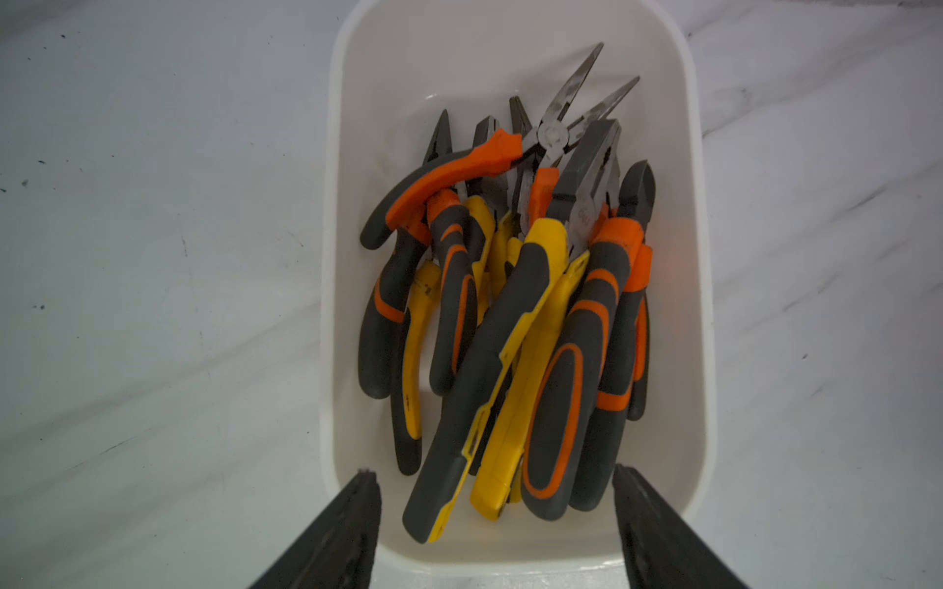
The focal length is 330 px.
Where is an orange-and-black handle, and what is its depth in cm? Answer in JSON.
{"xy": [565, 403], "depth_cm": 12.5}
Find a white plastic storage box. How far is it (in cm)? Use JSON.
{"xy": [424, 56], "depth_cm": 18.3}
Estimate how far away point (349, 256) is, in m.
0.149
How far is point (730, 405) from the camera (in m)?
0.207
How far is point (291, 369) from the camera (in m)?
0.195
